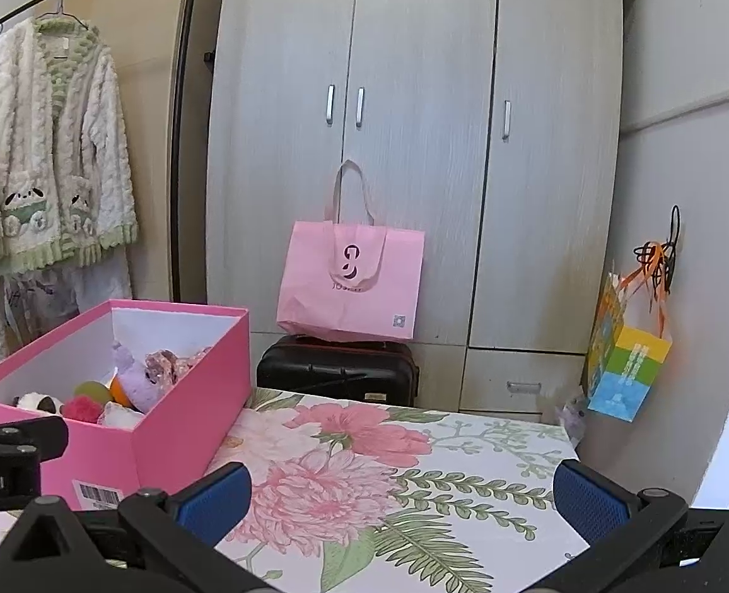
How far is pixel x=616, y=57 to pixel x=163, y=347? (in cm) 124.1
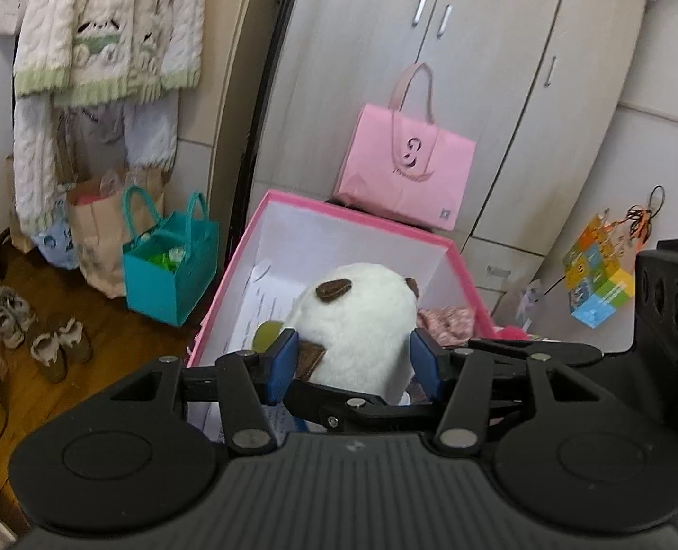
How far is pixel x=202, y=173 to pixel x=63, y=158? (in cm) 61.4
